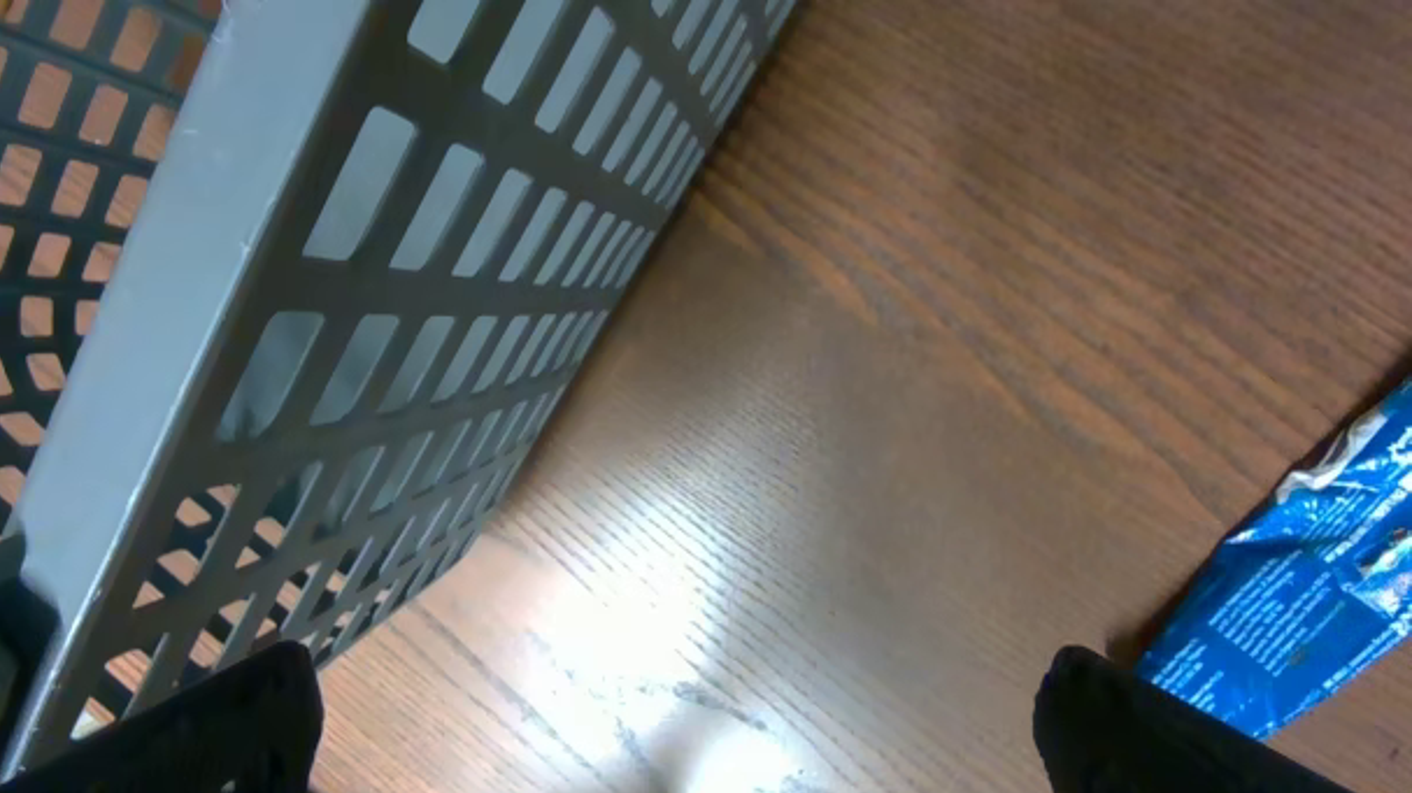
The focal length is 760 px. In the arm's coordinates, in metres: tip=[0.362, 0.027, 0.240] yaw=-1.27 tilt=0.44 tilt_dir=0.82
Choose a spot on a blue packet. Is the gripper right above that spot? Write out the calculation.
Blue packet: at (1296, 608)
Where the gripper would land: (799, 456)
Error right in the picture: about 0.184 m
Error up in the picture: about -0.045 m
Picture right, in the arm's axes = (cos(yaw), sin(yaw)) = (cos(-1.27), sin(-1.27)) = (0.296, -0.955)
Picture up, in the arm's axes = (-sin(yaw), cos(yaw)) = (0.955, 0.296)
Move = error right * picture right + error up * picture up = 0.184 * (0.296, -0.955) + (-0.045) * (0.955, 0.296) = (0.011, -0.189) m
Goal = tip + move = (0.362, 0.027) + (0.011, -0.189) = (0.373, -0.162) m
Length of the move = sqrt(0.011^2 + (-0.189)^2) = 0.189 m
Lined up (within 0.02 m)? 0.189 >= 0.02, so no
